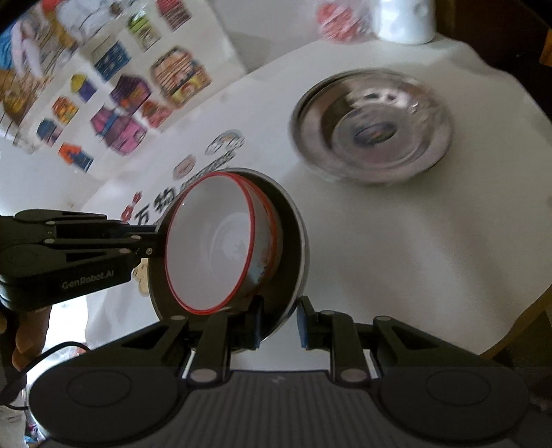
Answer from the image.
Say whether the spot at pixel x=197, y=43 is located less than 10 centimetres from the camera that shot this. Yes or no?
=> no
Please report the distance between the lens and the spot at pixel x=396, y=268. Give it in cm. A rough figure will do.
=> I'd estimate 20 centimetres.
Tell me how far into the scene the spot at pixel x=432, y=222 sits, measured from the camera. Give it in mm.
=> 202 millimetres.
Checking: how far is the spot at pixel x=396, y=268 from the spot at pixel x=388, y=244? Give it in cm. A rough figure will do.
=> Around 2 centimetres.
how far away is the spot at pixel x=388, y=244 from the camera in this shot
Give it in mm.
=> That's 213 millimetres.
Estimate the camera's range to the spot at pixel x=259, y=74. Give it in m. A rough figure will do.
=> I'd say 0.37 metres.
